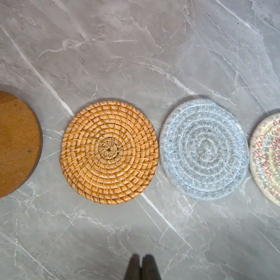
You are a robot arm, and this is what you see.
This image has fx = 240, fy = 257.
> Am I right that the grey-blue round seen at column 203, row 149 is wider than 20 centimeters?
No.
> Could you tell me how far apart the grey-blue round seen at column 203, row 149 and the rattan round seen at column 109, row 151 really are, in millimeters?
107 millimeters.
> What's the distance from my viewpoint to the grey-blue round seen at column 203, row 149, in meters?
0.270 meters.
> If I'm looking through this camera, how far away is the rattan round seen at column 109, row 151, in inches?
10.3 inches.
